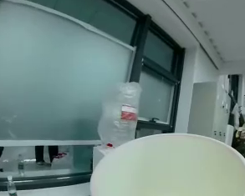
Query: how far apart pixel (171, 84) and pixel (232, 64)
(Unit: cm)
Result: 173.3 centimetres
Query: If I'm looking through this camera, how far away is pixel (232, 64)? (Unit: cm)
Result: 220.3 centimetres
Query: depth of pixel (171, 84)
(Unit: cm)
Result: 202.4 centimetres
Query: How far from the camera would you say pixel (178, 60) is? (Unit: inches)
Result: 84.9 inches
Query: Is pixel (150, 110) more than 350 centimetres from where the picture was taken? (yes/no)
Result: No
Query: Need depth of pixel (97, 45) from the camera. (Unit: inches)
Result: 56.6 inches
